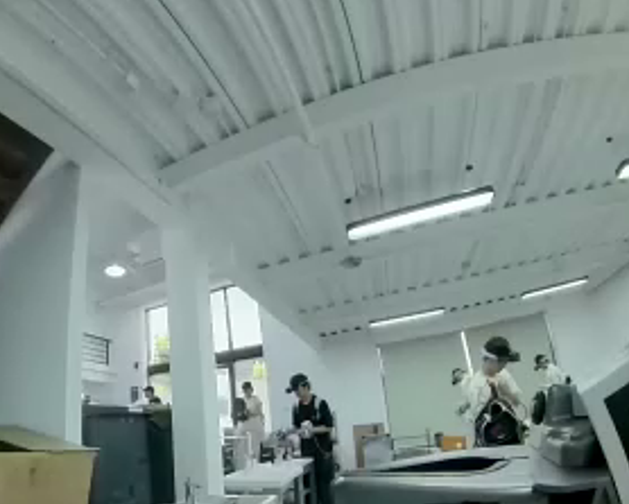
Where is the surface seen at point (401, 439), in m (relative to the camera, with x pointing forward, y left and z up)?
(5.375, -1.623, -2.970)

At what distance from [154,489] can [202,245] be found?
1.760 metres

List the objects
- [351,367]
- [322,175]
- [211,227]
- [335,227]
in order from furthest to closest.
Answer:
[351,367]
[335,227]
[211,227]
[322,175]

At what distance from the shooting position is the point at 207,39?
1.646 meters

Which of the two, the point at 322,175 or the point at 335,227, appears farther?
the point at 335,227

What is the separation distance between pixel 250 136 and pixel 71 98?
1.050 m

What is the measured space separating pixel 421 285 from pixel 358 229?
9.581 feet

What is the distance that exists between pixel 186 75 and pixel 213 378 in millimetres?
1810

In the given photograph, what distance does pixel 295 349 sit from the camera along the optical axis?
203.61 inches

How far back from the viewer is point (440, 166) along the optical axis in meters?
2.944

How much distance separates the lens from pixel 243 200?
2849 mm

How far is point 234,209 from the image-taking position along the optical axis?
9.571ft

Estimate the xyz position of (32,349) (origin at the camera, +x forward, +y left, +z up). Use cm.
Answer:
(123.4, 134.8, -42.1)

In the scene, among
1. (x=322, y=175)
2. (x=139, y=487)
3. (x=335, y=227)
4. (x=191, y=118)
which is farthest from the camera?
(x=335, y=227)

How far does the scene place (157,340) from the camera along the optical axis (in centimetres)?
450.1

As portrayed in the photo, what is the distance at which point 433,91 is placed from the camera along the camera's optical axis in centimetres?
197.7

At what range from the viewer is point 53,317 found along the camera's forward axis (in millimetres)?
1281

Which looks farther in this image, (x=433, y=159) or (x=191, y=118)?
(x=433, y=159)

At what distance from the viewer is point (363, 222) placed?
9.315ft

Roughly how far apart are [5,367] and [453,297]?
548.2cm

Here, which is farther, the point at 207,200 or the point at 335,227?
the point at 335,227

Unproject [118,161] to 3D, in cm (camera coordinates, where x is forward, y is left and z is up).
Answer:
(177.0, 105.7, 57.5)

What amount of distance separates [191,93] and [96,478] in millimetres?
2174
